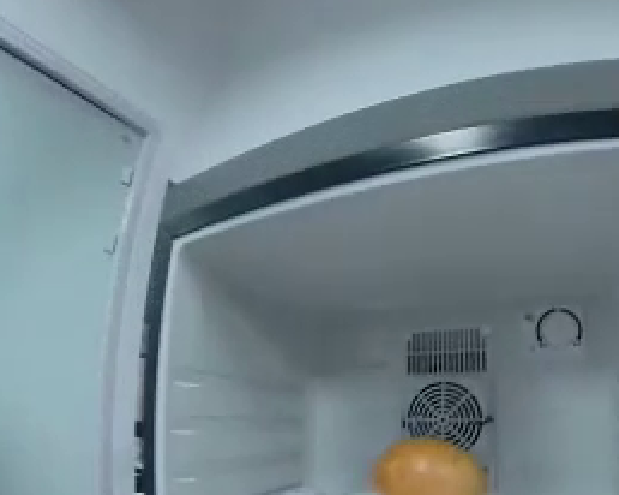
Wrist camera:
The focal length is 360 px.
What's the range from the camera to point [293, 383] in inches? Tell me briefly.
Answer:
16.0 inches, roughly.
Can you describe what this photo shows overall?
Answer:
The photo looks into the upper part of an open, mostly empty white fridge-like cabinet with a curved dark and grey top edge. Its door stands open on the left, and vents and a dial are on the back wall. A rounded orange item is partly visible at the bottom.
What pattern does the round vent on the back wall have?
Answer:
It has a dark pattern of concentric rings crossed by spokes.
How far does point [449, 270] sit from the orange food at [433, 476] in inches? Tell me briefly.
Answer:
Roughly 7.0 inches.
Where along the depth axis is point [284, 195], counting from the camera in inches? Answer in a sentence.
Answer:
It's roughly 10.7 inches from the lens.
